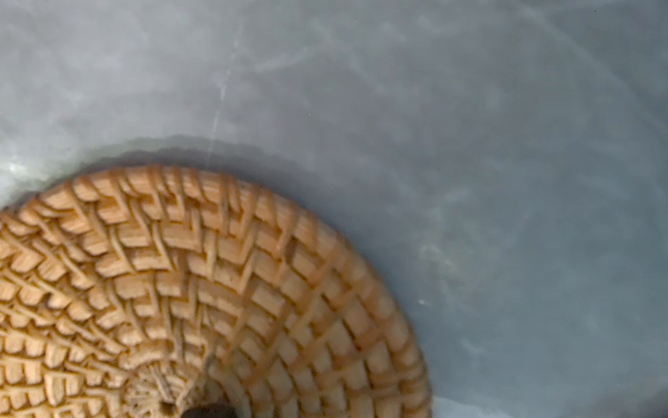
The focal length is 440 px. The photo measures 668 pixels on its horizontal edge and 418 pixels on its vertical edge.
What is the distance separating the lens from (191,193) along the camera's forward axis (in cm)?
7.8

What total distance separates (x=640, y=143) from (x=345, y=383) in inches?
2.46

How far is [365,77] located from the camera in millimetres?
77

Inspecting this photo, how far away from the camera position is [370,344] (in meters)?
0.09

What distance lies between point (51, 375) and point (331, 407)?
61 millimetres

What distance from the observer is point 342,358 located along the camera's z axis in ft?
0.30

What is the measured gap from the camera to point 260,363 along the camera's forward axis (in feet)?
0.29

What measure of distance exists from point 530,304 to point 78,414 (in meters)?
0.10

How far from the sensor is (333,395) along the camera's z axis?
0.09 meters

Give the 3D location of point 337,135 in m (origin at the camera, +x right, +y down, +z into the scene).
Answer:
(0.000, -0.012, 0.080)

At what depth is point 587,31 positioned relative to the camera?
78 mm

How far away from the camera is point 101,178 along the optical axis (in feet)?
0.25

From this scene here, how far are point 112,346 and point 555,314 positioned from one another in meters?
0.09

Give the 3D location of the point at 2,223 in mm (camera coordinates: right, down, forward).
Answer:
(-68, 3, 77)

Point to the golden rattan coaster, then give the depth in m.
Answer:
(121, 288), 0.083 m
